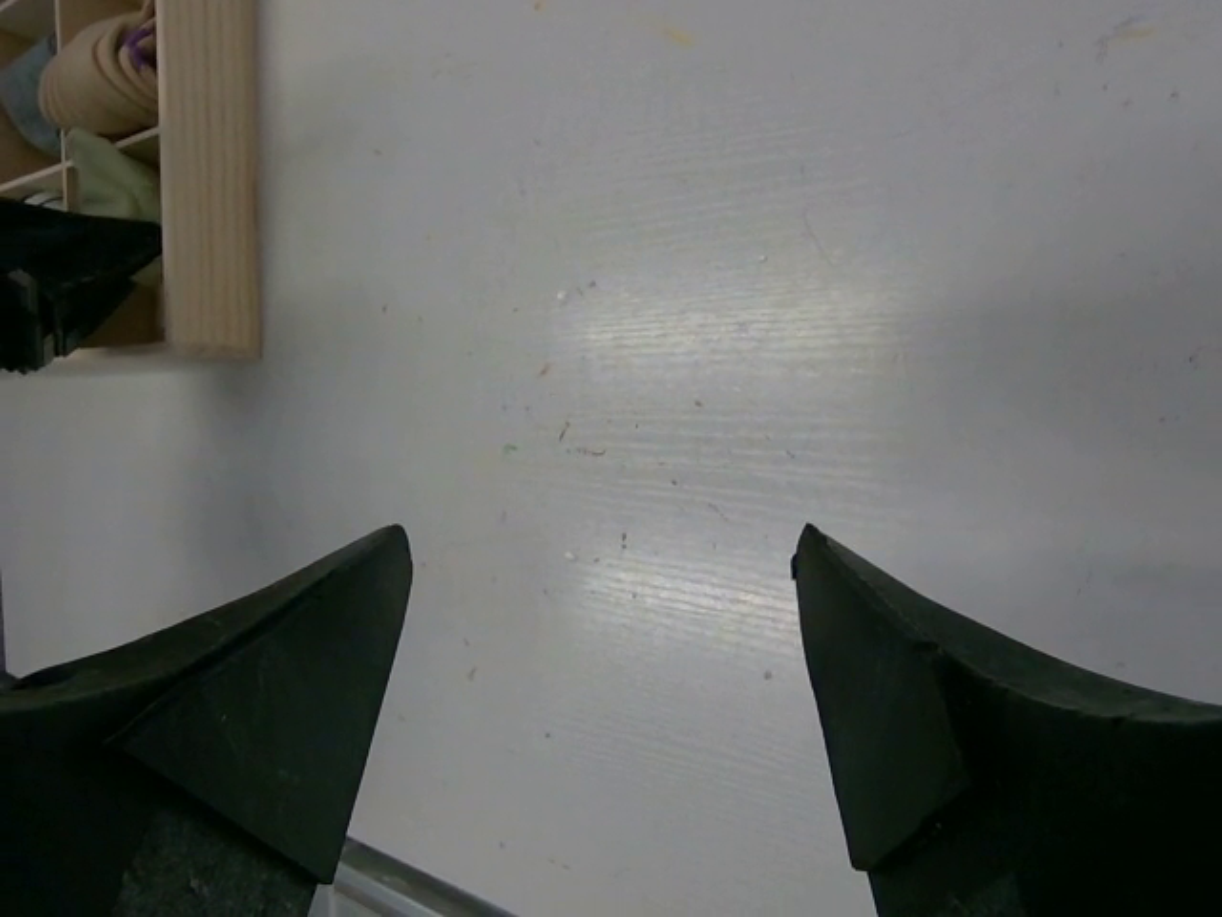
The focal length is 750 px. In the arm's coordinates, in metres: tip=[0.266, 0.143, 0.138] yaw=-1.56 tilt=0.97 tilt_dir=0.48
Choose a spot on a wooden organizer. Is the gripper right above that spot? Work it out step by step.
Wooden organizer: pixel (201, 148)
Spot straight below the gripper: (821, 495)
Error right in the picture ~ -0.318 m
Error up in the picture ~ 0.167 m
Picture right, in the arm's axes = (cos(yaw), sin(yaw)) = (cos(-1.56), sin(-1.56)) = (0.011, -1.000)
Picture up, in the arm's axes = (-sin(yaw), cos(yaw)) = (1.000, 0.011)
Move = error right * picture right + error up * picture up = -0.318 * (0.011, -1.000) + 0.167 * (1.000, 0.011) = (0.164, 0.320) m
Goal = tip + move = (0.266, 0.143) + (0.164, 0.320) = (0.430, 0.463) m
Distance to move = sqrt(0.164**2 + 0.320**2) = 0.360 m
Lined up (within 0.02 m)? 0.360 >= 0.02, so no
